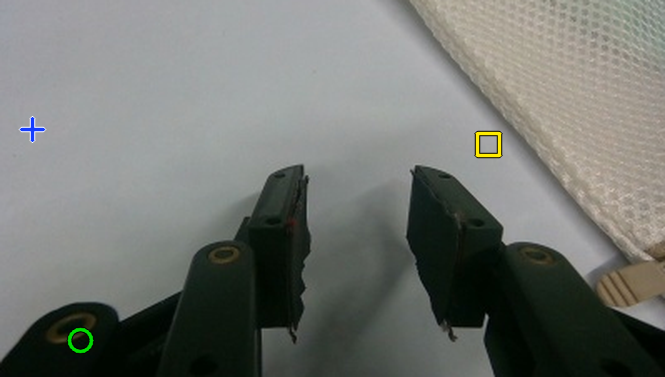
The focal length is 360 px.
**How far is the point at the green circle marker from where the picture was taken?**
5.3 centimeters

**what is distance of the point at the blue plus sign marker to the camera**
12.9 centimeters

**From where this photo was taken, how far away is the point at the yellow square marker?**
13.2 centimeters

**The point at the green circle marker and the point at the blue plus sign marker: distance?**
11.4 centimeters

